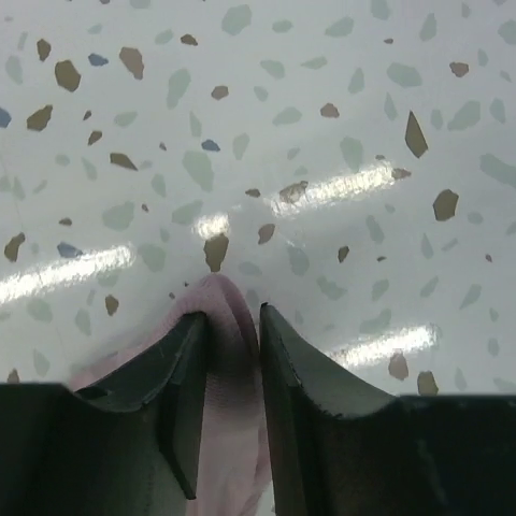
Check the distance from my fingertips to the pink cloth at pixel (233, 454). Tell me briefly. Close to 0.128 meters.
